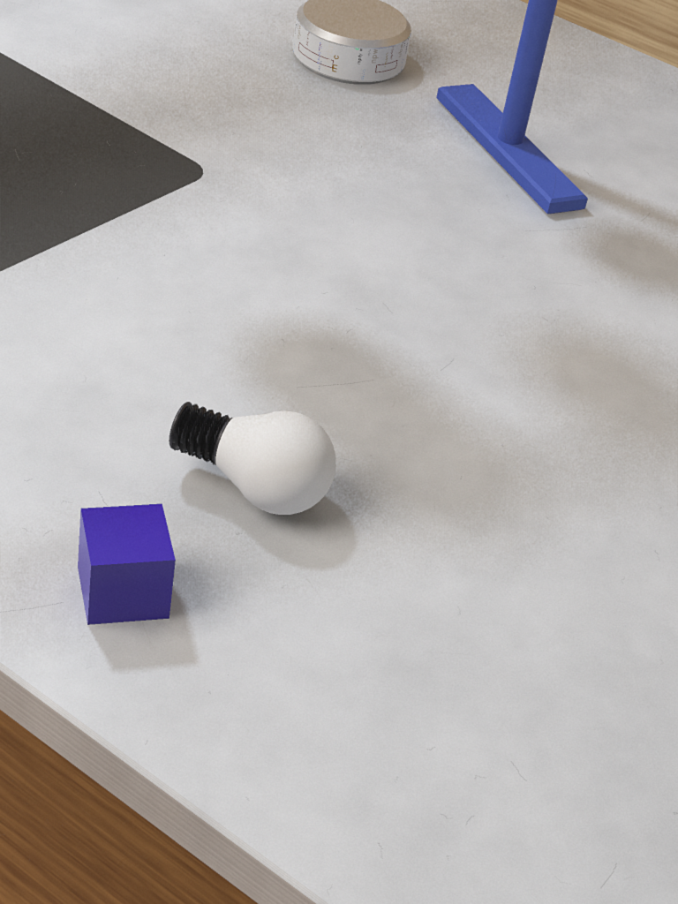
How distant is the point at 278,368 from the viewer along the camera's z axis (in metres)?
0.877

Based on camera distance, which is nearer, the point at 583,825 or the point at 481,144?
the point at 583,825

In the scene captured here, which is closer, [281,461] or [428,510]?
[281,461]

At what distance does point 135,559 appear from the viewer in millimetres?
694

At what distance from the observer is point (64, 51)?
113.0 cm

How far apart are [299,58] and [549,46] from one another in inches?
8.61

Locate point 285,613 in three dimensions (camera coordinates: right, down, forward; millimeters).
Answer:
(-25, 75, 733)

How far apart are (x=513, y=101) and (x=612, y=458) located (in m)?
0.324

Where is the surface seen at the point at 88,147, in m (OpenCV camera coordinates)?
(-0.163, -0.198, 1.030)

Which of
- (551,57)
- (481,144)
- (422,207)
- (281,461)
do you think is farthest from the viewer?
(551,57)

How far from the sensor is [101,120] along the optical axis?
1.060 meters

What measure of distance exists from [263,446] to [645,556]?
0.669ft

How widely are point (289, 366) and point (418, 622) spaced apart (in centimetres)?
19.9

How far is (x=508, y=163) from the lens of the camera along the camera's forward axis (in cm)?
107.9

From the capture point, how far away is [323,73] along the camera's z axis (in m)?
1.149

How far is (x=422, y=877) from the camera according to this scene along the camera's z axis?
63.2cm

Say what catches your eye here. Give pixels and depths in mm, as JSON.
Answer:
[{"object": "bulb", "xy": [261, 455], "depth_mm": 753}]

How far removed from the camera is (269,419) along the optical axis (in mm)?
763
